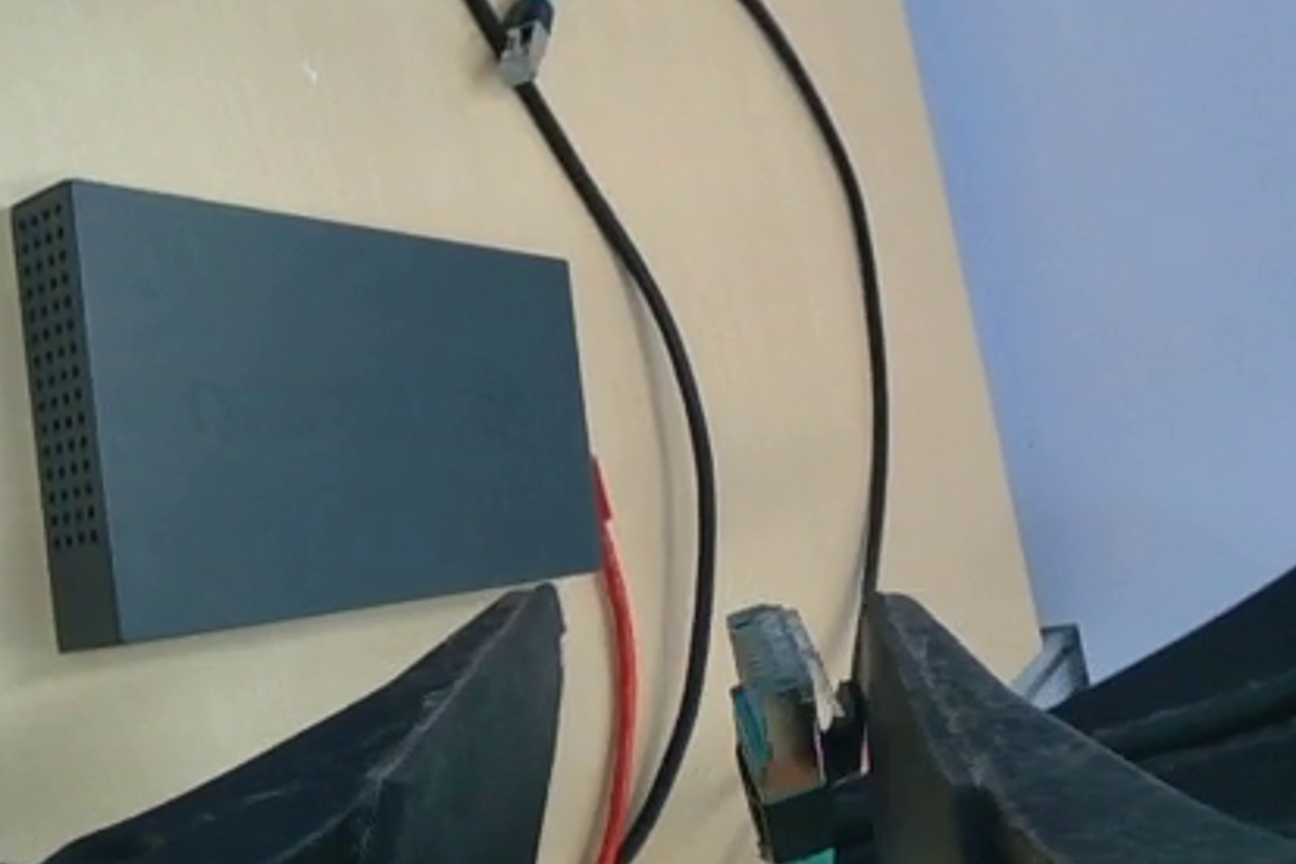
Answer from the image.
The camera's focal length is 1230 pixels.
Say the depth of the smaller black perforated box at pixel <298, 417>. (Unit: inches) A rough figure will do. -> The camera is 12 in from the smaller black perforated box at pixel <298, 417>.
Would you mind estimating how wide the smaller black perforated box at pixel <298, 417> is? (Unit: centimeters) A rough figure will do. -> Just about 10 cm.
